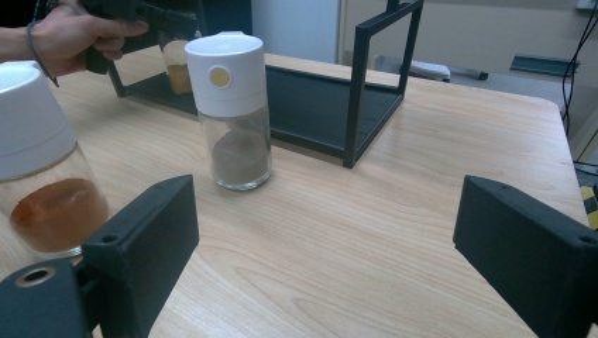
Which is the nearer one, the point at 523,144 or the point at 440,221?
the point at 440,221

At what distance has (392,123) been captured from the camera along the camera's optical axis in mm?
408

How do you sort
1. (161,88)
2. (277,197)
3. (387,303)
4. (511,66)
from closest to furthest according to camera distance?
1. (387,303)
2. (277,197)
3. (161,88)
4. (511,66)

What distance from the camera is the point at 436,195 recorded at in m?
0.292

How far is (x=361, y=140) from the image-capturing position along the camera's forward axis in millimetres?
352

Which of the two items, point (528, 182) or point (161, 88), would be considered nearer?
point (528, 182)

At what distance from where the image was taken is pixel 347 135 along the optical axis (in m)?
0.302

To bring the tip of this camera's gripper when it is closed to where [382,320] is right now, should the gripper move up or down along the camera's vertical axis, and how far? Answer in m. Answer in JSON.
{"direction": "down", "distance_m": 0.090}

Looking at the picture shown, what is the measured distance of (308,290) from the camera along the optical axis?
0.697 ft

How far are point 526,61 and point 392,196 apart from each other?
139.6 cm

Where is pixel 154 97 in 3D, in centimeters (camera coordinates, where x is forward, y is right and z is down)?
(45.9, -21.6, -10.7)

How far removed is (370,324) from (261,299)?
0.073m

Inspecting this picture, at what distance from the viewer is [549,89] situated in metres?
1.778

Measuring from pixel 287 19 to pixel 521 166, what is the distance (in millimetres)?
1790

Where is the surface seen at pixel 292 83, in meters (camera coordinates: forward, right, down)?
(0.504, -0.010, -0.140)

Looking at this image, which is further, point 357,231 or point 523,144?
point 523,144

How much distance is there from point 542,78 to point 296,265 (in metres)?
1.536

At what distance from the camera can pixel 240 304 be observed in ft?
0.671

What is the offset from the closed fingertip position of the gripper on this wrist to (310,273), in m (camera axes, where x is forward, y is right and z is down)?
(0.111, 0.000, 0.070)

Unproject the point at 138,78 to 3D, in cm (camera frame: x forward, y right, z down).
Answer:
(57.2, -29.9, -17.1)

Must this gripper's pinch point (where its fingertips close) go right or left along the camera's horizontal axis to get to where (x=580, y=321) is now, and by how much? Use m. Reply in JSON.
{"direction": "right", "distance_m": 0.049}

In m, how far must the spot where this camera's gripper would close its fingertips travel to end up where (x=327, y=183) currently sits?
0.195

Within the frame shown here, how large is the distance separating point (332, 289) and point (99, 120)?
15.71 inches

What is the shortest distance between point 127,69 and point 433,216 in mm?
625

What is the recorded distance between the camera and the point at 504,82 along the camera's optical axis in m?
1.987

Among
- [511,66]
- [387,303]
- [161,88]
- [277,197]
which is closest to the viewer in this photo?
[387,303]

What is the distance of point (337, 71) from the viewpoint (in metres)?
0.585
